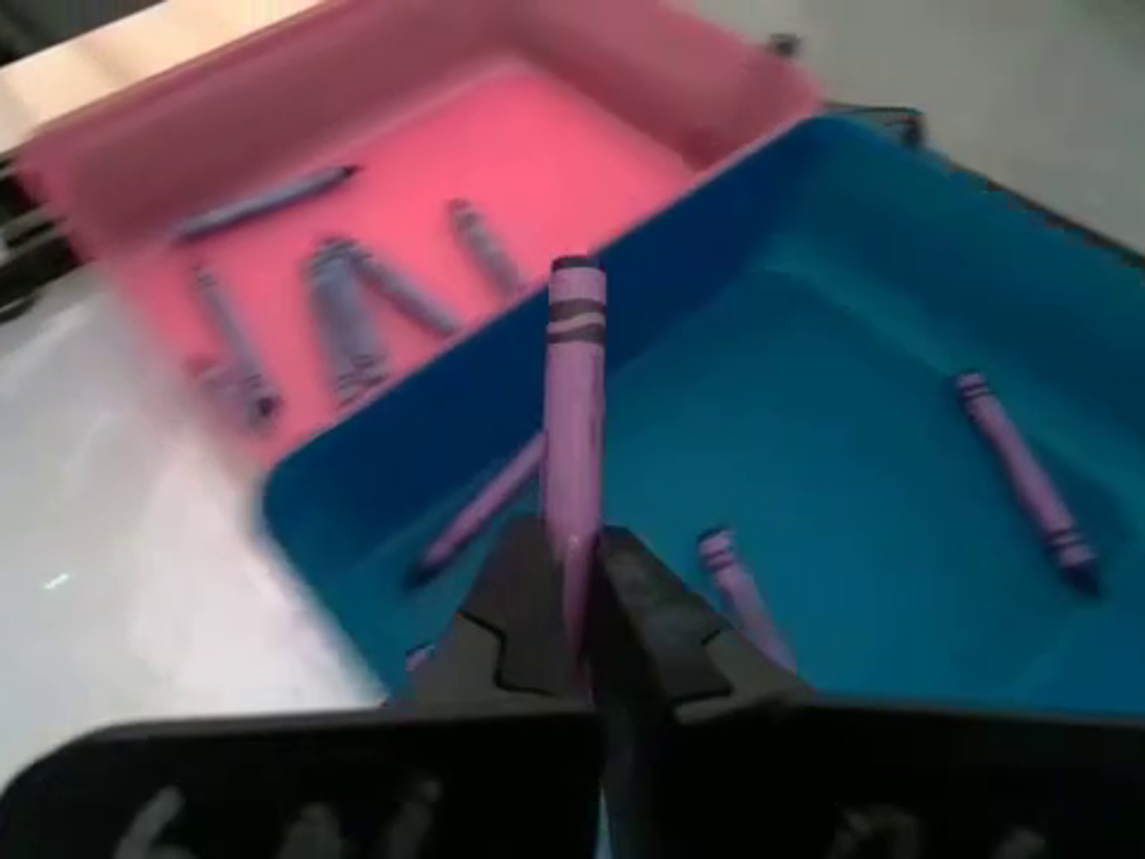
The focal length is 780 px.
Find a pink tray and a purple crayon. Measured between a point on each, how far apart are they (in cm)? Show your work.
Pink tray: at (552, 108), depth ≈ 39.1 cm
Purple crayon: at (1072, 552), depth ≈ 24.8 cm
Gap in the image plane ≈ 25.8 cm
Depth gap = 39.1 − 24.8 = 14.3 cm
Straight-line distance = √(gap in the image plane² + depth gap²) = √(25.8² + 14.3²) = 29.5 cm
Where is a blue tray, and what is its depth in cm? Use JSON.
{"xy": [838, 277], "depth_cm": 31.4}
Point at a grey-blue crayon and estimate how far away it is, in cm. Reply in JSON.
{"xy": [325, 180], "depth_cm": 35.3}
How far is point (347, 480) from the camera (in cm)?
22.4
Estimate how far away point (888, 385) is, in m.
0.293
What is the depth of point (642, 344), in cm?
29.9
